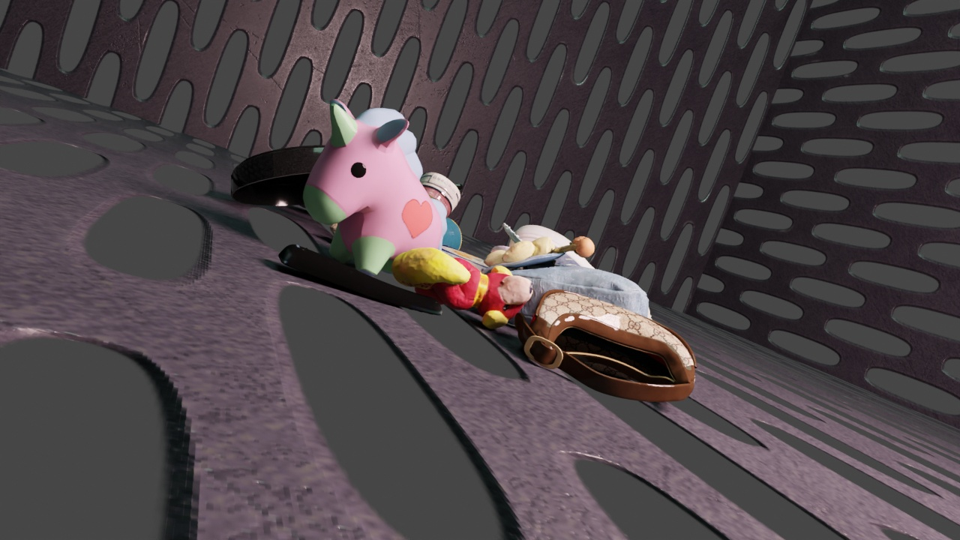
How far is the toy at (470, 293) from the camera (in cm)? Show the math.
Endpoints: (401, 253), (518, 313)
Physical span ≈ 13.0 cm
Span in pixels = sqrt((518 - 401)^2 + (313 - 253)^2) = 131 px
Focal length ≈ 690 px
Depth = focal length * physical span / span in pixels = 690 * 13.0 / 131 = 68.5 cm
